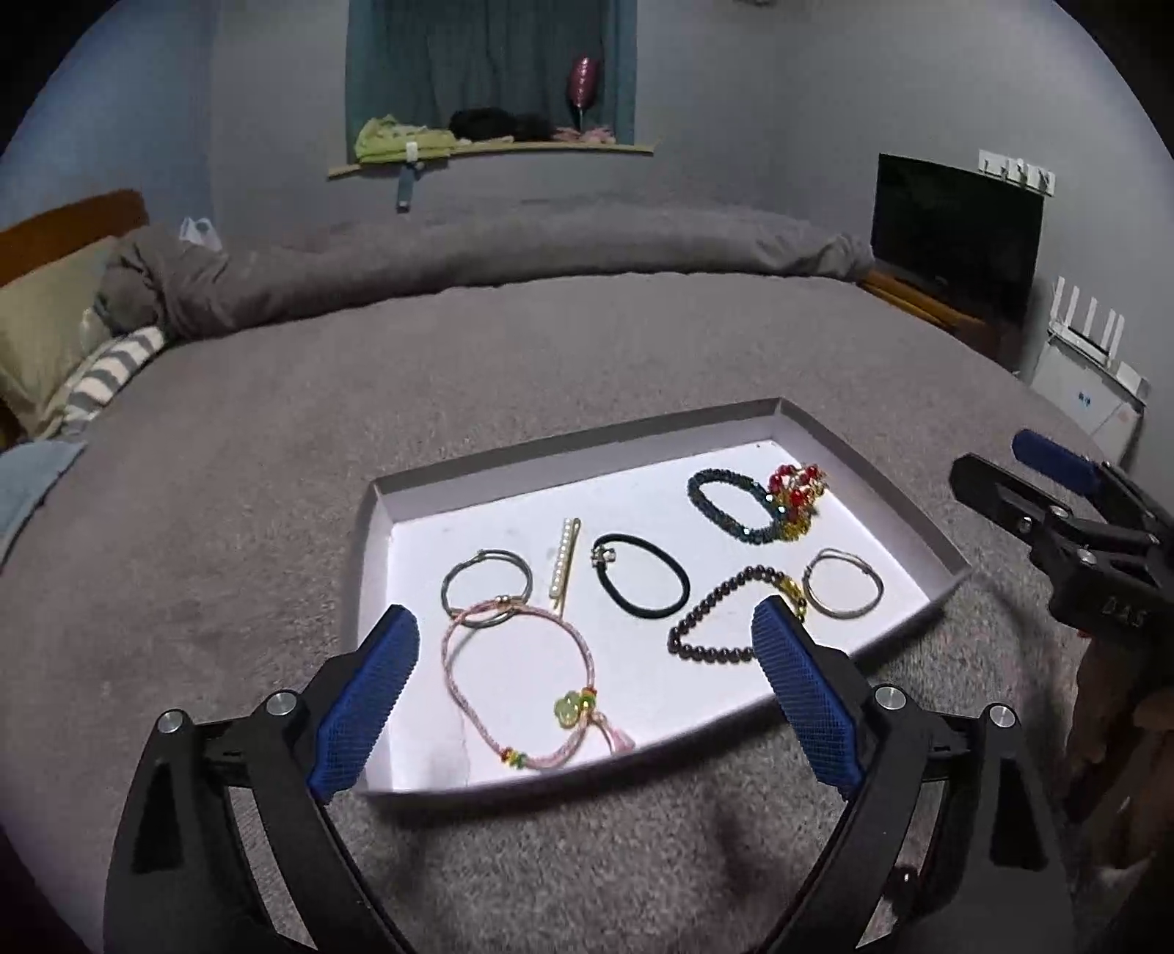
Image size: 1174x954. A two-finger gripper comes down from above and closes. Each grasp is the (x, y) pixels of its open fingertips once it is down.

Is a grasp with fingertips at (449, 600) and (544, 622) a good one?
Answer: No

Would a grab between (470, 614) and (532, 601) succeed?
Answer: No

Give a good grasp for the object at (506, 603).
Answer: [[493, 588], [508, 630]]

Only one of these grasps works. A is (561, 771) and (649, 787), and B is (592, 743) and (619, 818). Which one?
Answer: B

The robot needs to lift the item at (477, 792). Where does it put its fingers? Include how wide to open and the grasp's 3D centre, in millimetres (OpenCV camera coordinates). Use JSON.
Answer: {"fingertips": [[569, 757], [587, 818]], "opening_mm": 25, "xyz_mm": [-3, 108, 136]}

